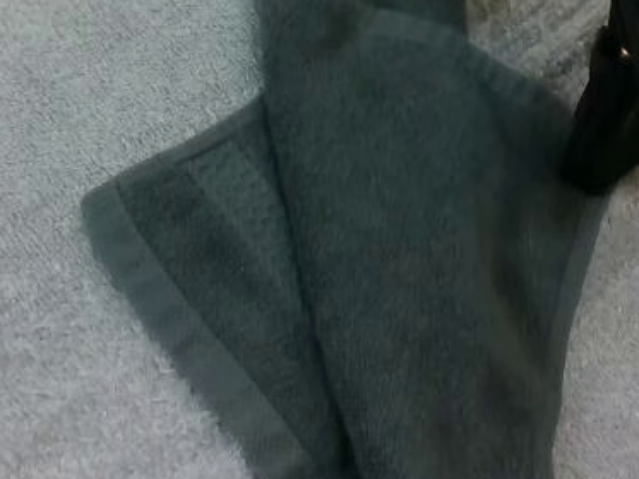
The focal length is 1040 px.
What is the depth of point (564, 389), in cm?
35.2
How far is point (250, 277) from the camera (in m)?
0.35
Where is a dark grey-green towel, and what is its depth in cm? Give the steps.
Location: (355, 262)
Endpoints: (215, 410), (554, 172)
Span in pixels = √((554 − 215)² + (410 − 172)²) = 414 px
Actual span ≈ 15.2 cm
Distance from the camera = focal length × actual span / span in pixels = 1040 × 15.2 / 414 = 38.2 cm
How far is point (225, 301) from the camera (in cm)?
34.8
